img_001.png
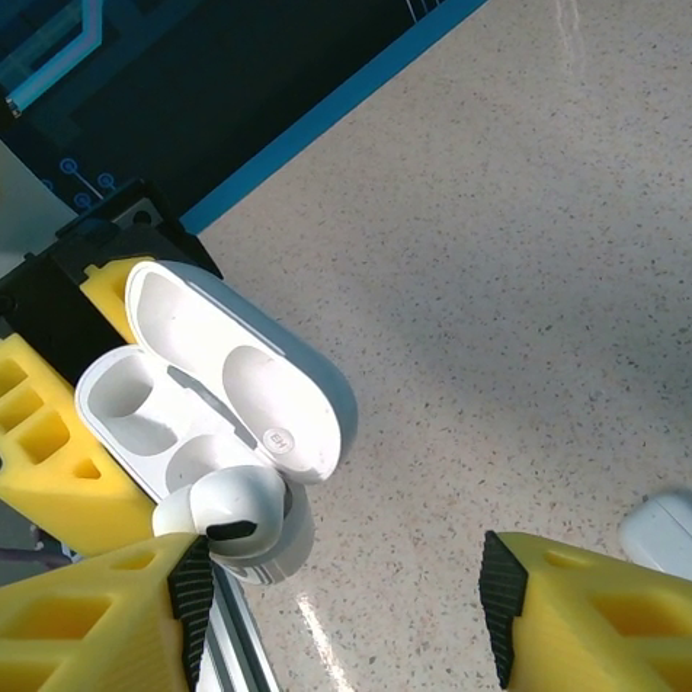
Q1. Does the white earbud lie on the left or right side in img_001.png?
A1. Left.

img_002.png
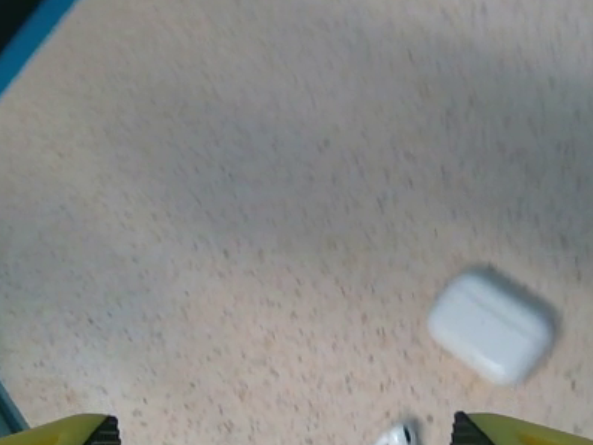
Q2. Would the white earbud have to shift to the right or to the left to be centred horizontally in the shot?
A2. Left.

